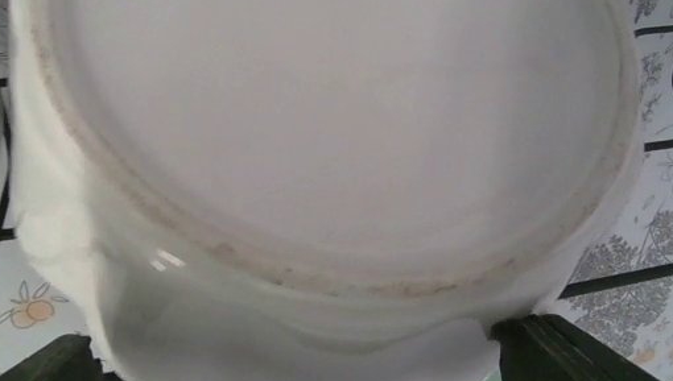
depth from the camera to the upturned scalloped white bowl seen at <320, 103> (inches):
4
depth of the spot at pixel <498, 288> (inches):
3
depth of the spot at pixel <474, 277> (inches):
3
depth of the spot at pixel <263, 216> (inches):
3
